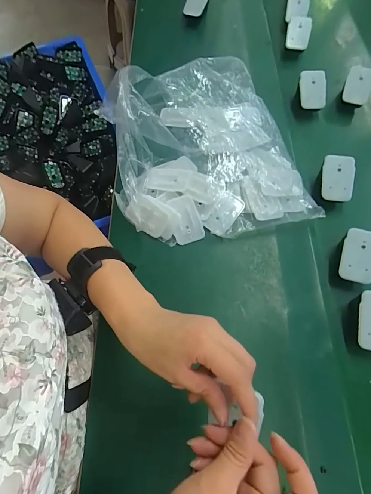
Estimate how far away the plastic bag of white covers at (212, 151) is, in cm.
42.0
